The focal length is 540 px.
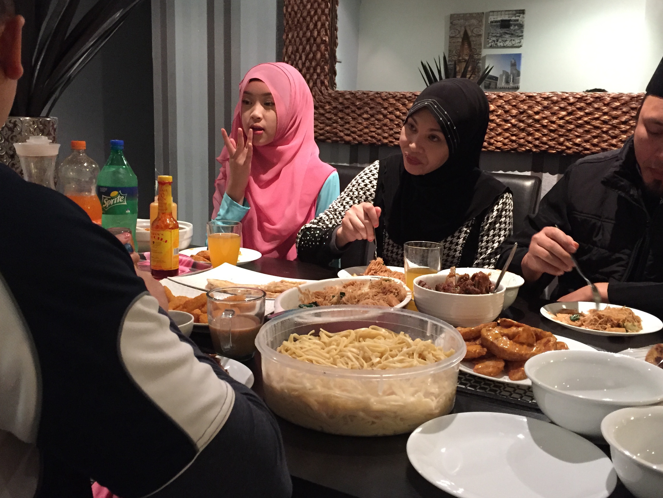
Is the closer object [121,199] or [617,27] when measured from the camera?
[121,199]

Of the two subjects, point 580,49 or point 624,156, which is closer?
point 624,156

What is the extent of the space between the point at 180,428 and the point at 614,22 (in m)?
2.67

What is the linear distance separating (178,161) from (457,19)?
2.04 metres

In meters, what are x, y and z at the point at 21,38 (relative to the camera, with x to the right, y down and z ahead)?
(-0.36, -0.25, 0.64)

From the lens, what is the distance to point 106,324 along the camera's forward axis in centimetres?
49

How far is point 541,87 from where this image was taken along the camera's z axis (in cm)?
248

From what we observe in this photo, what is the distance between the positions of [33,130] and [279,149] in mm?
1159

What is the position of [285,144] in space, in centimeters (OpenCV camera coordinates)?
(-23, -51, 263)

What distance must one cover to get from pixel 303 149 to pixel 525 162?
41.9 inches

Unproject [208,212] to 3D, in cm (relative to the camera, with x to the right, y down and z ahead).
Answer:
(-86, -26, 377)

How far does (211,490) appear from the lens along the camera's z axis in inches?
22.4

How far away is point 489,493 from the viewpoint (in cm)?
62

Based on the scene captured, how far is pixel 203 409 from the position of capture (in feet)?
1.81

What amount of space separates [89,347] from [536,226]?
163 centimetres

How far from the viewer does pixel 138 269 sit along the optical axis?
142 cm

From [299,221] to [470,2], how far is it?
1.37 metres

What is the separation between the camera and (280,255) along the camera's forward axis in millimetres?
2431

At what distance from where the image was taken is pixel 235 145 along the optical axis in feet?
8.08

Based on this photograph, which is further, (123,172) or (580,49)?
(580,49)

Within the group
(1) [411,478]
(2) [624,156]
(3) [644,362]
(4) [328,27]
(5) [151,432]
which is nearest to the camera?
(5) [151,432]

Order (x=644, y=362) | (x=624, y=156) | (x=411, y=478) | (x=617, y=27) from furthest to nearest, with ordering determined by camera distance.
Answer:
(x=617, y=27) > (x=624, y=156) > (x=644, y=362) > (x=411, y=478)

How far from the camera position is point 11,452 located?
574 mm
